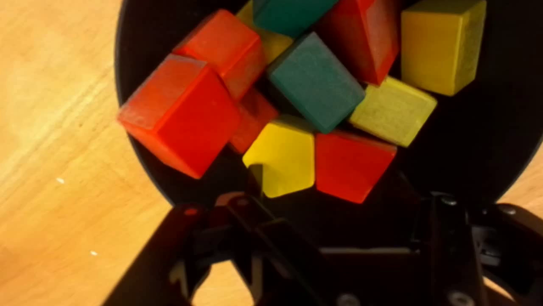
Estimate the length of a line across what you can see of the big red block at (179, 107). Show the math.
Actual span: about 4.4 cm
Endpoints: (145, 79), (225, 145)
Span in pixels = sqrt((225 - 145)^2 + (145 - 79)^2) = 104 px
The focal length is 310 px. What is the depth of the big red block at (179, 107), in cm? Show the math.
Depth = focal length * actual span / span in pixels = 310 * 4.4 / 104 = 13.1 cm
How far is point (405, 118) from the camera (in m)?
0.146
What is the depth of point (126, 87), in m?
0.131
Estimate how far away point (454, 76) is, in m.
0.133
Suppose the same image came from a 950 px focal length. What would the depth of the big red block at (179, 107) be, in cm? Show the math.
Depth = focal length * actual span / span in pixels = 950 * 4.4 / 104 = 40.2 cm
